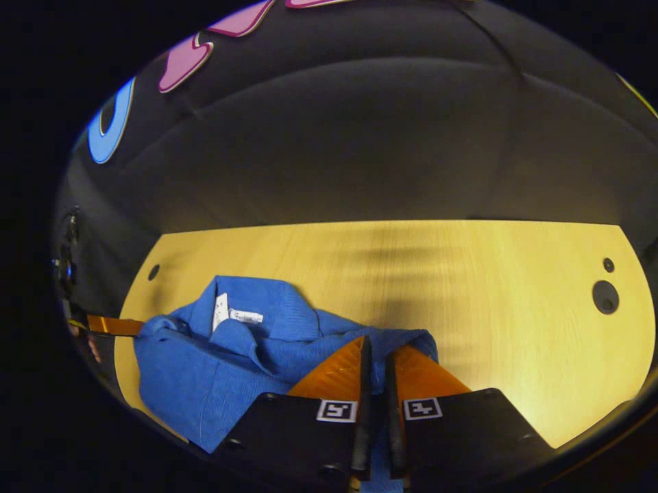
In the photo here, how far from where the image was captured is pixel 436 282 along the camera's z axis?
0.698 ft

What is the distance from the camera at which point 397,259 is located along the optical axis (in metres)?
0.25

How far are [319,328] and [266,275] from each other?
12.9 centimetres

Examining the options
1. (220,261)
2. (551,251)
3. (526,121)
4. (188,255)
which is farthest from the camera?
(188,255)

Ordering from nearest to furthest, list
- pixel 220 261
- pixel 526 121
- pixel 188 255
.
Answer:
pixel 526 121 → pixel 220 261 → pixel 188 255

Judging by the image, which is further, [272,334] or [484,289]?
[272,334]

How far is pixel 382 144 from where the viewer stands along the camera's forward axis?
196mm

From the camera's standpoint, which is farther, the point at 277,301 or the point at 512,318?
the point at 277,301

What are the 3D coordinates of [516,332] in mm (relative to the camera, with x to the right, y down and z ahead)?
(176, 97, 138)

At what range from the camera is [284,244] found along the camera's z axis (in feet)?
1.11

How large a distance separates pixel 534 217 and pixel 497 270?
4.81 inches

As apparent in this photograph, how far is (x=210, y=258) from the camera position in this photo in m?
0.38

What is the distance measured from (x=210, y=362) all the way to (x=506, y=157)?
0.42 metres

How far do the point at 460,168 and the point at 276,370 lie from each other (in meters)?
0.30

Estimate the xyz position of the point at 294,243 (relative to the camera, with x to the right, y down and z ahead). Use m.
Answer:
(-0.053, -0.005, 0.330)

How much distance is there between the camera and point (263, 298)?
26.3 cm

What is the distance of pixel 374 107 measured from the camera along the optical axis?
160mm

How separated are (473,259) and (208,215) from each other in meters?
0.47

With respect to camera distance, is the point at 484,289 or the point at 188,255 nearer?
the point at 484,289

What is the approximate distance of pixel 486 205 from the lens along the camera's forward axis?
0.716 feet

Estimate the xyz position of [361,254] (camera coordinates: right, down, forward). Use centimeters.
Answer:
(4.1, 1.1, 27.5)

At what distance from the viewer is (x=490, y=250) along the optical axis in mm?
213

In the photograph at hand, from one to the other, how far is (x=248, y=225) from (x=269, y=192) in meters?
0.13
